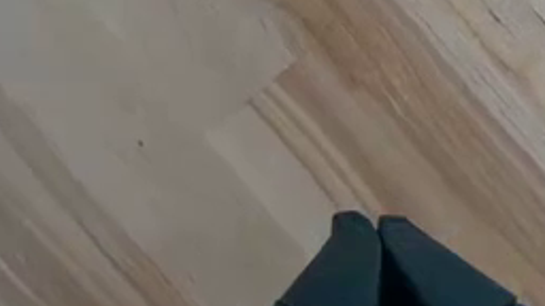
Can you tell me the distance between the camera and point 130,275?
0.666 ft

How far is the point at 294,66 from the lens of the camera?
218 mm

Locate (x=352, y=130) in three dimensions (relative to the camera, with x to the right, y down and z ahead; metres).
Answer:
(0.026, -0.007, 0.217)

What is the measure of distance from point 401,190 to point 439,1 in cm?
6.6

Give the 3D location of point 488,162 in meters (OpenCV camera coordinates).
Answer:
(0.070, 0.003, 0.220)

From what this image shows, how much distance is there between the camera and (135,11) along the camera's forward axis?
0.215 m

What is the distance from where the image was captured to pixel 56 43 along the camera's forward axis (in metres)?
0.211

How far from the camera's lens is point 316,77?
218mm

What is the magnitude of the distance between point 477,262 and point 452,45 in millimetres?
71

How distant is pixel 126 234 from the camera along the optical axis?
20.5 cm

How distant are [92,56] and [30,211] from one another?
0.049m

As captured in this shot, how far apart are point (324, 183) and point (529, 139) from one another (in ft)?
0.232

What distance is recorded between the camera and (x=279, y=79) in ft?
0.711

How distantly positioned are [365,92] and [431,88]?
0.073 ft

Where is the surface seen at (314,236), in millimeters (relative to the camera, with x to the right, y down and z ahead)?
(13, 25, 211)

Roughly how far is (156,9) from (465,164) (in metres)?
0.109

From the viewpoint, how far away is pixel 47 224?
0.203 m

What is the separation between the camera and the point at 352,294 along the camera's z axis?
0.077 m
